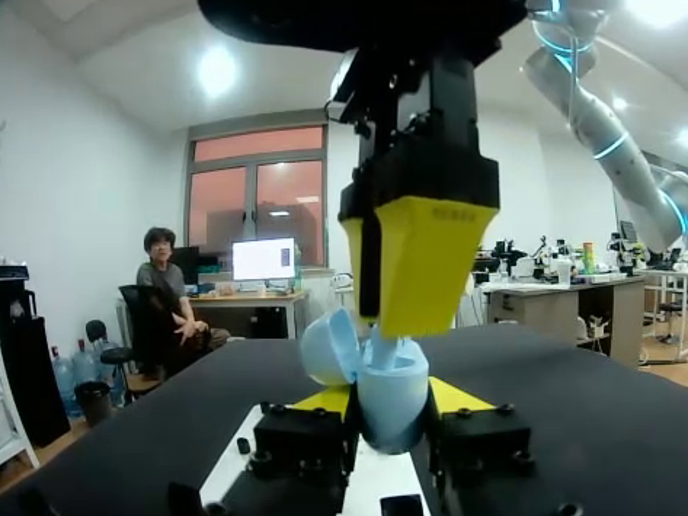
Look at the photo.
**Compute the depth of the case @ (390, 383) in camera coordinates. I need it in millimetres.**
About 84 mm

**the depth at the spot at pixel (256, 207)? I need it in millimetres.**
About 2915 mm

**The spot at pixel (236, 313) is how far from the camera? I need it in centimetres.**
About 224.3 cm

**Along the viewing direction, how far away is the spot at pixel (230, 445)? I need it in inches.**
About 8.8 in

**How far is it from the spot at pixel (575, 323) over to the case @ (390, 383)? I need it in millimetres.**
About 1695 mm

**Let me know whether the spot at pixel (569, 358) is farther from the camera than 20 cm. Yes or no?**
Yes

